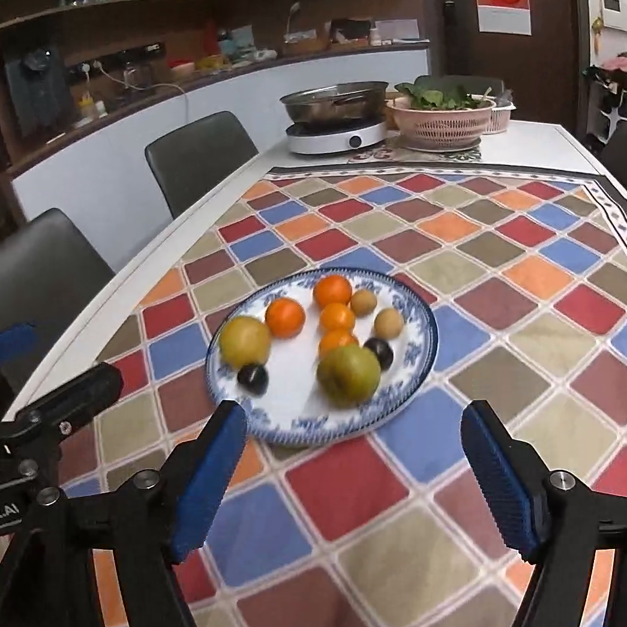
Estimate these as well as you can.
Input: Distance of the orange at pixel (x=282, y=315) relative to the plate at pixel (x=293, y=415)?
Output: 10.1 centimeters
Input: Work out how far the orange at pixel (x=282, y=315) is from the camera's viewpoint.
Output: 34.5 centimeters
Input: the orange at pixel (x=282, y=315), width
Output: 3.9 centimeters
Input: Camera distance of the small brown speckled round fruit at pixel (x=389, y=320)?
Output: 33.6 centimeters
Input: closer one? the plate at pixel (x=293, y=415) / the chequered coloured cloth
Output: the chequered coloured cloth
